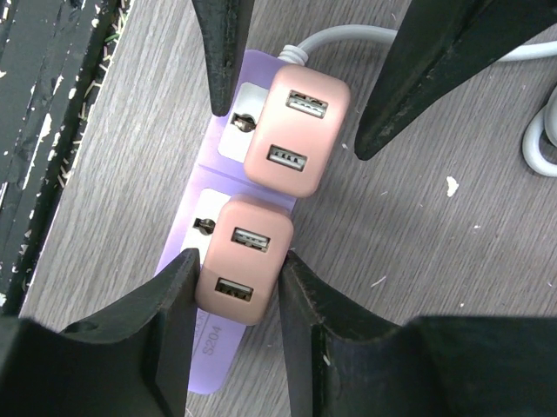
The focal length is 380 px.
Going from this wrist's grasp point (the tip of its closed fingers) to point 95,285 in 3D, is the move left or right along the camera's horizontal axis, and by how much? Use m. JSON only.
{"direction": "left", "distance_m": 0.082}

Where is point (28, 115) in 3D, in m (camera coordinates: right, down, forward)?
(-0.127, -0.047, 0.180)

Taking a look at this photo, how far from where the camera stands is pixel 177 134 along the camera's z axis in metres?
0.191

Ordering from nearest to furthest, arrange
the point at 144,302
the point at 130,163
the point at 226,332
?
the point at 144,302 → the point at 226,332 → the point at 130,163

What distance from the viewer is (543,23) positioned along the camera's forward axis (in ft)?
0.280

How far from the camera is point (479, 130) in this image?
0.690 ft

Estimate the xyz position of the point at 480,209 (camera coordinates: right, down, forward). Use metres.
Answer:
(0.110, 0.001, 0.215)

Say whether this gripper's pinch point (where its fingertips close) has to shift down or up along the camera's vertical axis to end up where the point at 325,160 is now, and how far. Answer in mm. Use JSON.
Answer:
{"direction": "up", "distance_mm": 35}

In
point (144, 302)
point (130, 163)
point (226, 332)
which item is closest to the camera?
point (144, 302)

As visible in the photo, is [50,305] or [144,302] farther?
[50,305]

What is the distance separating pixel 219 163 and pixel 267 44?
2.85 inches

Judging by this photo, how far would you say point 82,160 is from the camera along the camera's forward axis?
7.33 inches

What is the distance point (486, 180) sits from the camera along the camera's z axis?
0.702 ft

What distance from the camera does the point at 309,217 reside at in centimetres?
20.4

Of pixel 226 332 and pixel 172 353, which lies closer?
pixel 172 353

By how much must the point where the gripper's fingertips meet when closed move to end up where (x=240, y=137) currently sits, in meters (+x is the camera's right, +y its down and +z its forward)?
(0.000, -0.051, 0.014)

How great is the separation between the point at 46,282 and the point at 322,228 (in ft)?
0.497

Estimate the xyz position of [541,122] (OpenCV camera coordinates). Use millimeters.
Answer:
(134, -44, 205)

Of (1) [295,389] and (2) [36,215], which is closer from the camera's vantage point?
(1) [295,389]

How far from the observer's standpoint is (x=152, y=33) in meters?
0.184

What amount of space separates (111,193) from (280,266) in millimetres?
112

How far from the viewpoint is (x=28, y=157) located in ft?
0.598

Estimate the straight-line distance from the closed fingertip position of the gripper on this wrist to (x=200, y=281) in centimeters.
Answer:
2.6

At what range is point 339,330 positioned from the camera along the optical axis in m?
0.071

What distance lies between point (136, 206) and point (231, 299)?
3.73 inches

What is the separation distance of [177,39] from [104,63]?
0.039m

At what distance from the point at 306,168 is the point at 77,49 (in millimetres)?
141
